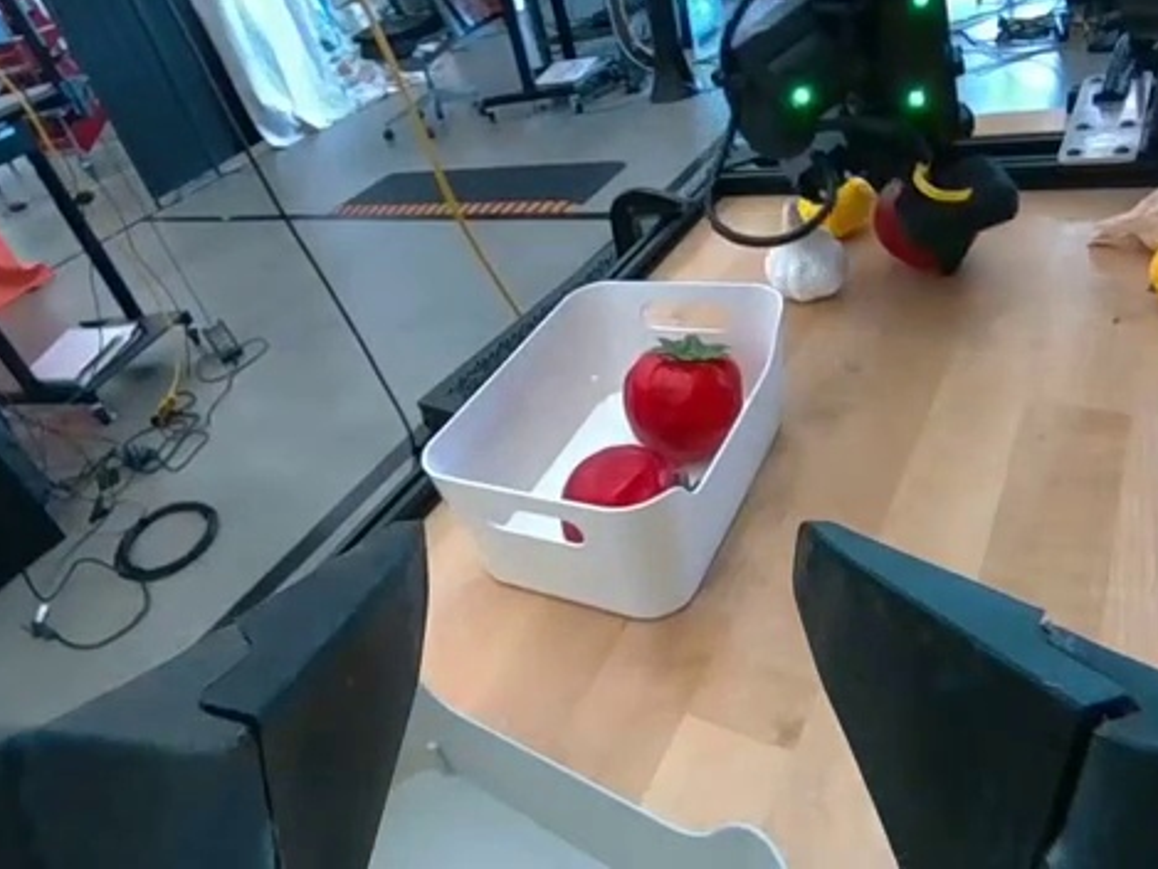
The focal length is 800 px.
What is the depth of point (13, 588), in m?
2.20
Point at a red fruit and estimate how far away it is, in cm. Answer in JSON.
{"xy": [685, 376], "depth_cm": 40.9}
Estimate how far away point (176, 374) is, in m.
3.08
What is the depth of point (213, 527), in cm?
217.7
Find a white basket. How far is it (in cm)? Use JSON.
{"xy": [541, 415], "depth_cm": 49.3}
